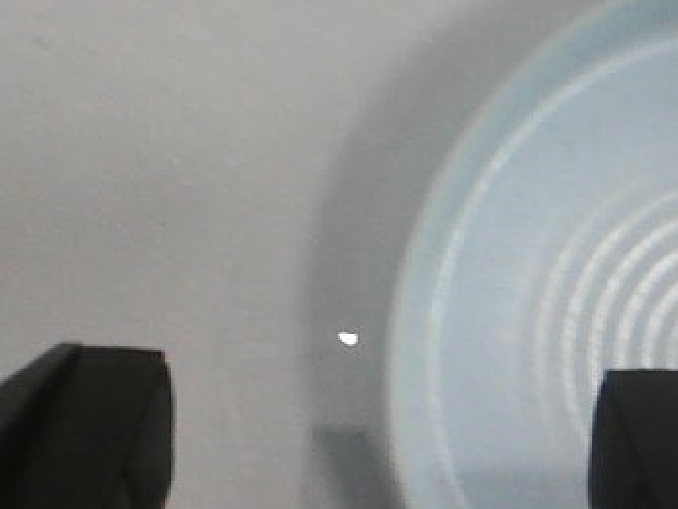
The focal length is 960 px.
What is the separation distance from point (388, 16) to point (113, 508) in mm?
150

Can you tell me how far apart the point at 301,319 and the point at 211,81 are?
0.057m

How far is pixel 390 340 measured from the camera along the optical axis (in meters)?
0.215

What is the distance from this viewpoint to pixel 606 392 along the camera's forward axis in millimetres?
107

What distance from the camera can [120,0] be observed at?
20.5cm

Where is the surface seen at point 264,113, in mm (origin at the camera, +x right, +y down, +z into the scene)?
(-16, -31, 213)

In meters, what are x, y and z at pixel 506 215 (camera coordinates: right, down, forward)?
(0.039, -0.009, 0.221)

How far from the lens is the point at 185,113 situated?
0.210m

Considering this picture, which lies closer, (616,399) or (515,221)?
(616,399)

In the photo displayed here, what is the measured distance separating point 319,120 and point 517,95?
4.6cm

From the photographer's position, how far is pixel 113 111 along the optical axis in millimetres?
208

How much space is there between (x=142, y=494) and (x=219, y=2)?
134 mm

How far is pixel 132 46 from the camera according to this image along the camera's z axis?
0.207m

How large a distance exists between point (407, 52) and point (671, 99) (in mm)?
65

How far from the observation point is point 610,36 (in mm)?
221

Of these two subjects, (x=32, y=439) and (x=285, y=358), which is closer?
(x=32, y=439)

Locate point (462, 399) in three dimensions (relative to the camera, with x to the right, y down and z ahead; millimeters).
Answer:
(29, 34, 224)

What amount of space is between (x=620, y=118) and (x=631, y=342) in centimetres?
5.4

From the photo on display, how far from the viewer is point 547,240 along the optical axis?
0.224 m

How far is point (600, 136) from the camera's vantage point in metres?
0.223

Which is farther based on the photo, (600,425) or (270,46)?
(270,46)
